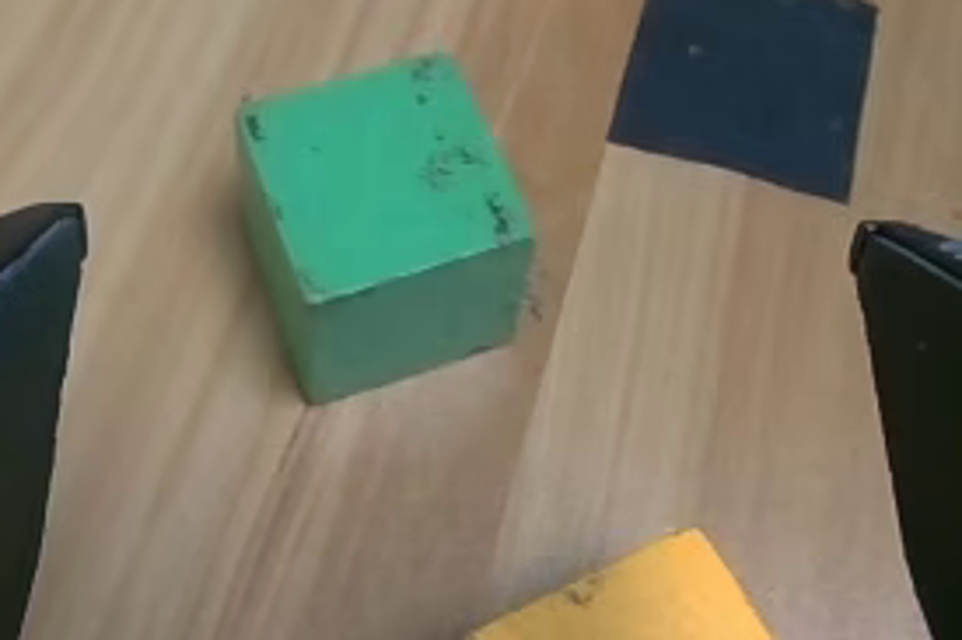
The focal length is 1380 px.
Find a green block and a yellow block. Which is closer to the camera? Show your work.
Green block: pixel (393, 236), depth ≈ 21.5 cm
Yellow block: pixel (655, 638), depth ≈ 18.3 cm
Depths: 18.3 < 21.5
Answer: yellow block
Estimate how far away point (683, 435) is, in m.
0.24
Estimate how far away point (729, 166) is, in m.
0.27
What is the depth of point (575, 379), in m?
0.24
